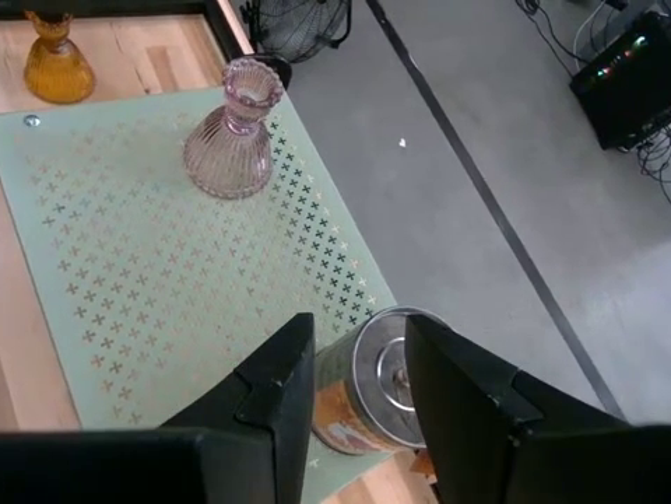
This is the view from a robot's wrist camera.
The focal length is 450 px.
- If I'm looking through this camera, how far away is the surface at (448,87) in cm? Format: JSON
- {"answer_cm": 215.9}
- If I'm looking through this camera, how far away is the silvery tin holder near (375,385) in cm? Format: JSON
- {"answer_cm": 23.5}
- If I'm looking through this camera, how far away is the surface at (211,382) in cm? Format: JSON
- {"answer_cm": 28.4}
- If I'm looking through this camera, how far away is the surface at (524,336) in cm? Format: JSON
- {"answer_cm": 171.7}
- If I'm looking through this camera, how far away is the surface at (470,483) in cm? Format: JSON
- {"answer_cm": 7.2}
